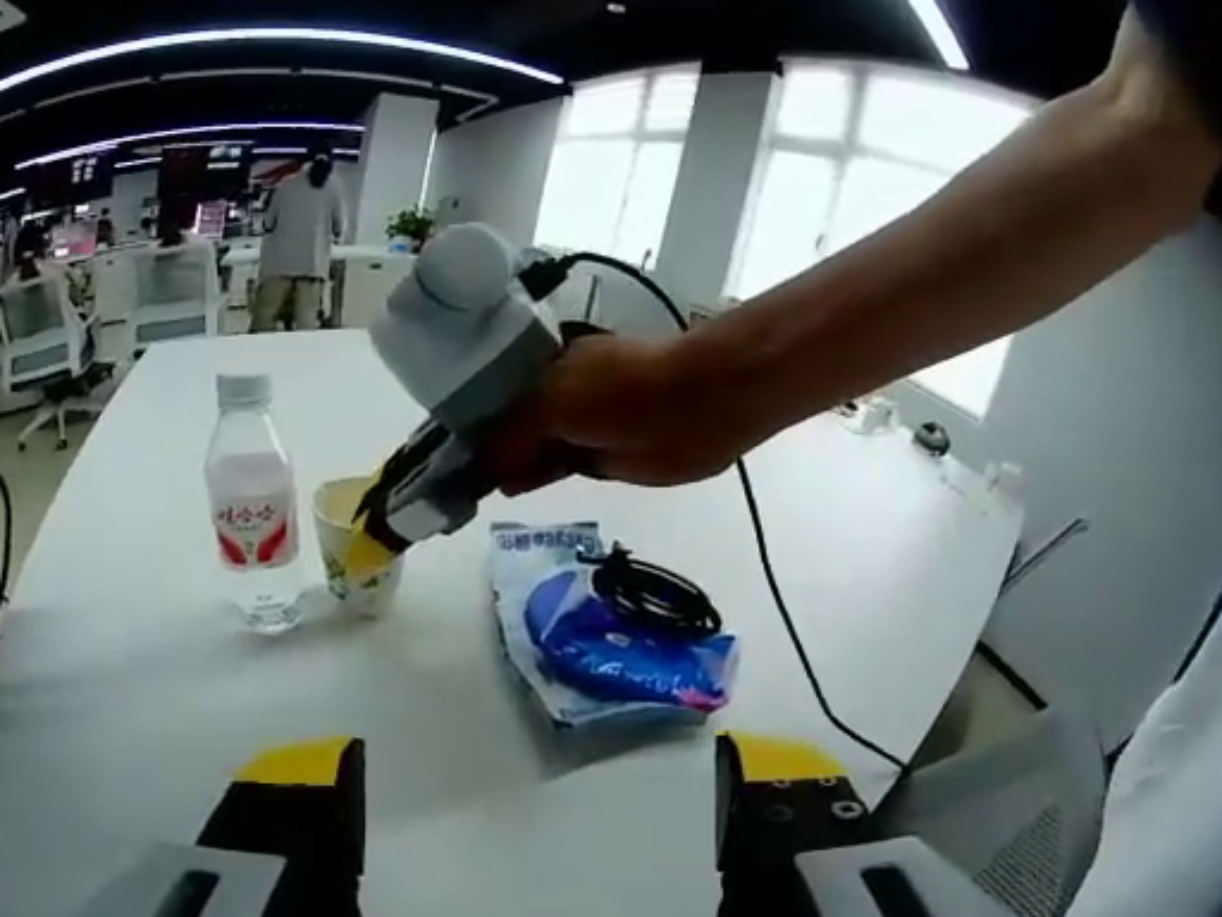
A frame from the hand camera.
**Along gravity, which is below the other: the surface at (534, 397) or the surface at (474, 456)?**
It's the surface at (474, 456).

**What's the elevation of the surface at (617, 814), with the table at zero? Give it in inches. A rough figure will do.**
Its height is 0 inches.

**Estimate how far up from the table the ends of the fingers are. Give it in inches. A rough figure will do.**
The tips are 6 inches up.

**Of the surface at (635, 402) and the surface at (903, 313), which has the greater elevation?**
It's the surface at (903, 313).

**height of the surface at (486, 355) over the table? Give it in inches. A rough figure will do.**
Its height is 8 inches.

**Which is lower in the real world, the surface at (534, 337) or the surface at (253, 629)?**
The surface at (253, 629) is lower.

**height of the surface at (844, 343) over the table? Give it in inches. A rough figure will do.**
Its height is 10 inches.

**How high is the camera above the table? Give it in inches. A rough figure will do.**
It's 10 inches up.

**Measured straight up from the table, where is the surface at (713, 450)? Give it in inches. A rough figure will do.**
Its height is 8 inches.

